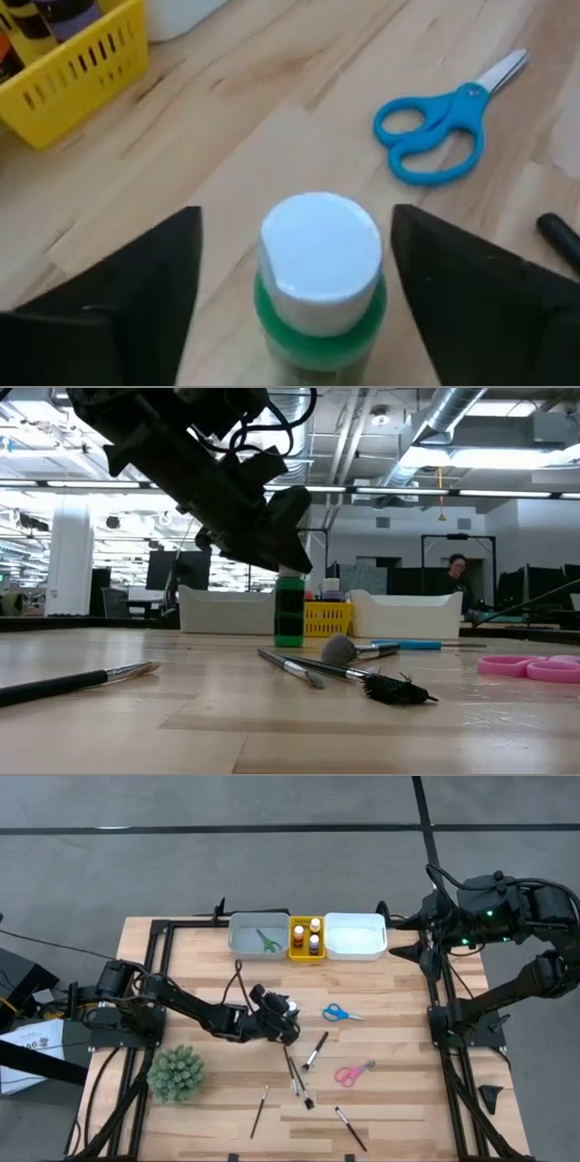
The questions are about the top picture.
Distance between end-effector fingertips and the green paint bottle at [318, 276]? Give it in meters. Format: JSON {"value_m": 0.024}
